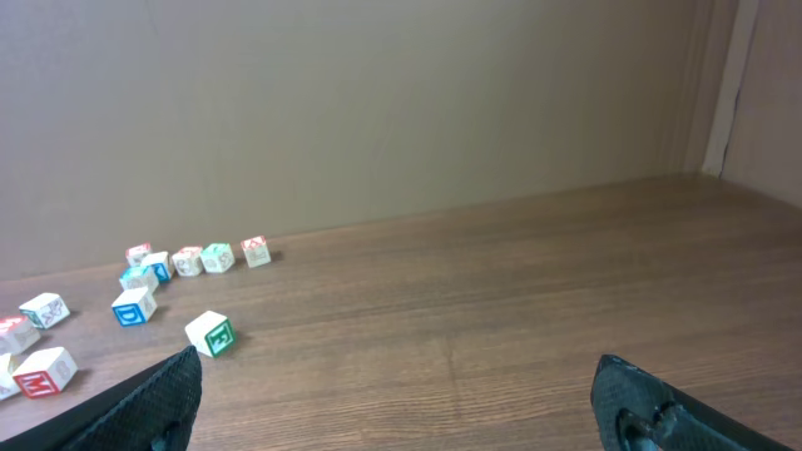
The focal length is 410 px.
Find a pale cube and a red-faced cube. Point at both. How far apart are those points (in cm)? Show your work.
Pale cube: pixel (209, 331), depth ≈ 38.7 cm
Red-faced cube: pixel (43, 375), depth ≈ 37.0 cm
Difference across the image ≈ 15.1 cm
Depth difference = 38.7 - 37.0 = 1.7 cm
Distance = √(difference across the image² + depth difference²) = √(15.1² + 1.7²) = 15.2 cm
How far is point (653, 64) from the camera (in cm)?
57.3
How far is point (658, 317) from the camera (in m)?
0.361
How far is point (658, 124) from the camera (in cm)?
61.2
